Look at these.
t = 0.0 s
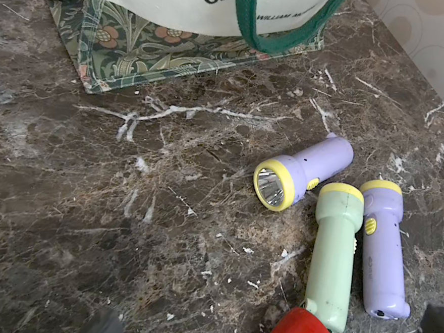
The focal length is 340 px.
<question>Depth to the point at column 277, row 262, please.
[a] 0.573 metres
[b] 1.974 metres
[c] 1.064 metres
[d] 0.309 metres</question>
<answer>d</answer>
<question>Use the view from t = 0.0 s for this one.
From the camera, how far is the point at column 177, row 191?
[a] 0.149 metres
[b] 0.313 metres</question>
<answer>b</answer>
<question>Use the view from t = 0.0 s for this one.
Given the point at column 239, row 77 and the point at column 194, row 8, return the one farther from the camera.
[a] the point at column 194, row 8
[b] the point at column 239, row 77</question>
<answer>b</answer>
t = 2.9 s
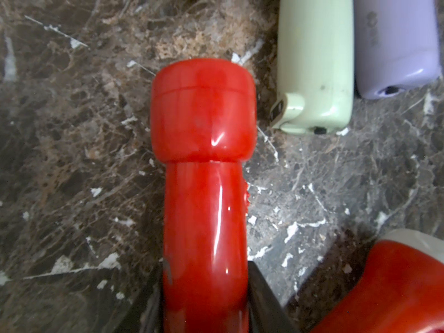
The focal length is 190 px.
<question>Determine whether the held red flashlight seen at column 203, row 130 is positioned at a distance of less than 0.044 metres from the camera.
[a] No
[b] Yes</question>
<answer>a</answer>
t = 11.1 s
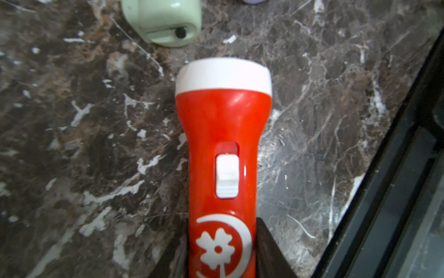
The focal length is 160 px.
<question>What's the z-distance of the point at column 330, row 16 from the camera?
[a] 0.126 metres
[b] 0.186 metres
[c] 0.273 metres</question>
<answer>a</answer>
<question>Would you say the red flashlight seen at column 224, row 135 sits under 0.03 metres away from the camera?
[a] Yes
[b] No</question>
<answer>b</answer>
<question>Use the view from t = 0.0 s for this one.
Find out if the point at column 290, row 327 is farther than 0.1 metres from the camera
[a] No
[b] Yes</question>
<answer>b</answer>
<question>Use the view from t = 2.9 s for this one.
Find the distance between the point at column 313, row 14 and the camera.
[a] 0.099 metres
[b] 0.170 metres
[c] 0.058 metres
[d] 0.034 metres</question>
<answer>a</answer>
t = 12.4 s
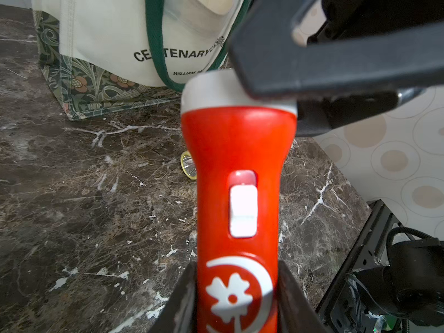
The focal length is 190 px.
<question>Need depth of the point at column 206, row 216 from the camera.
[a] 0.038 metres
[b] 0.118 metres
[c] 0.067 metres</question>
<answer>c</answer>
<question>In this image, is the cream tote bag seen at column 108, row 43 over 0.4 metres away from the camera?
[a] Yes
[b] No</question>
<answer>b</answer>
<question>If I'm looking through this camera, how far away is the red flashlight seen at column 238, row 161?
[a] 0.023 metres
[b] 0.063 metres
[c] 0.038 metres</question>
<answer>b</answer>
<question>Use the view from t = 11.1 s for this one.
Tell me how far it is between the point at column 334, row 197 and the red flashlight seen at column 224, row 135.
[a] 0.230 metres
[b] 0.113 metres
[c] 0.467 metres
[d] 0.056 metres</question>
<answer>b</answer>
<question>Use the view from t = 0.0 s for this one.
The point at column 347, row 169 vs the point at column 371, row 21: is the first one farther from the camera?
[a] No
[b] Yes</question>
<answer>a</answer>
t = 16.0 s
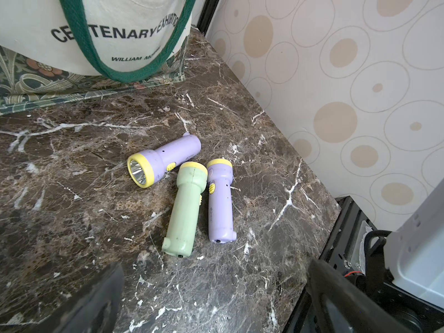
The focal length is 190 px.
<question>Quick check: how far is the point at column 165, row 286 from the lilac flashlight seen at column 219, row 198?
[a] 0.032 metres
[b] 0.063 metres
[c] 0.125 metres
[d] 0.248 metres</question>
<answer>c</answer>
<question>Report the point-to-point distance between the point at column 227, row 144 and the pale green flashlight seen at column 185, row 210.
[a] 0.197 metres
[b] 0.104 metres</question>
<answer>a</answer>
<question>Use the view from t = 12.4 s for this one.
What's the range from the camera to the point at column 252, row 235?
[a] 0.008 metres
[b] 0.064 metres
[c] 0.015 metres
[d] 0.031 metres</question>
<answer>b</answer>
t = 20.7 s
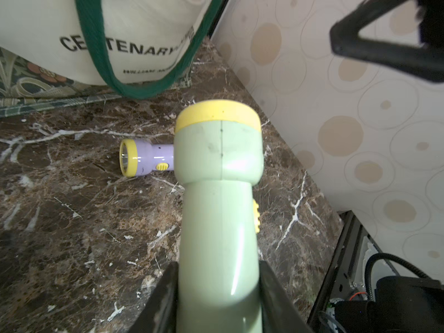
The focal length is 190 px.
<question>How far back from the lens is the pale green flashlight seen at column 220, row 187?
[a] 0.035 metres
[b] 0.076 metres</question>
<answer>b</answer>
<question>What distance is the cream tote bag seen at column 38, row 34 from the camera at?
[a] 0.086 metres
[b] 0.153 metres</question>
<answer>b</answer>
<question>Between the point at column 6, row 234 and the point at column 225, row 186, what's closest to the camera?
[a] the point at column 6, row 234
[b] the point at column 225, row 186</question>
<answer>b</answer>
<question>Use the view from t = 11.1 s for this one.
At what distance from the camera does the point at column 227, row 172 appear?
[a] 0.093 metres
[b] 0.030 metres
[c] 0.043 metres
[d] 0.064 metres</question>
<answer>d</answer>
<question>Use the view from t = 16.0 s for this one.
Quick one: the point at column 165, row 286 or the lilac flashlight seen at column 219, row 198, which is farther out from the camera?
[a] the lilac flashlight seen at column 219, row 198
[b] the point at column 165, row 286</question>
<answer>a</answer>
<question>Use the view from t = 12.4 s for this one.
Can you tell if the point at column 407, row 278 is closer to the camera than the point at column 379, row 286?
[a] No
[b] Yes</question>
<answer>b</answer>
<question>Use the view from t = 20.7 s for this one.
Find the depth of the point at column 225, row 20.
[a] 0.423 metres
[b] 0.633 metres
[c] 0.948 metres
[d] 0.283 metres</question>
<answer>b</answer>
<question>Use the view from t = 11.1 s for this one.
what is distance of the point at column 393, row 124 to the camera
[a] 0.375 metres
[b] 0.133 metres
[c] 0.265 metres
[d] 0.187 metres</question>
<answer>b</answer>
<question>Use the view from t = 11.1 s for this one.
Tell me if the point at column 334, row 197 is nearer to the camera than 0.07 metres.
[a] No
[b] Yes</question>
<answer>a</answer>
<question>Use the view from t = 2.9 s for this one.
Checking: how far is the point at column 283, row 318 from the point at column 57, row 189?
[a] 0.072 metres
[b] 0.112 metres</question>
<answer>b</answer>
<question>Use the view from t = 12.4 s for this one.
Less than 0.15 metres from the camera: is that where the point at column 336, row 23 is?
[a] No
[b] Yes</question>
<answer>b</answer>
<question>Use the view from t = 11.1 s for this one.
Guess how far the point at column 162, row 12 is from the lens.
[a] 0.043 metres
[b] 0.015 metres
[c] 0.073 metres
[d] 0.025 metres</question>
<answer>c</answer>
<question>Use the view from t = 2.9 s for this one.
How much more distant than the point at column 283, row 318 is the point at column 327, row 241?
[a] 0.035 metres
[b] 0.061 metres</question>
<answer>b</answer>
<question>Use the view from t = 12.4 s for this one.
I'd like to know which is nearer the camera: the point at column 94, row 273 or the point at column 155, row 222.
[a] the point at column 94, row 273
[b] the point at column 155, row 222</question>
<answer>a</answer>
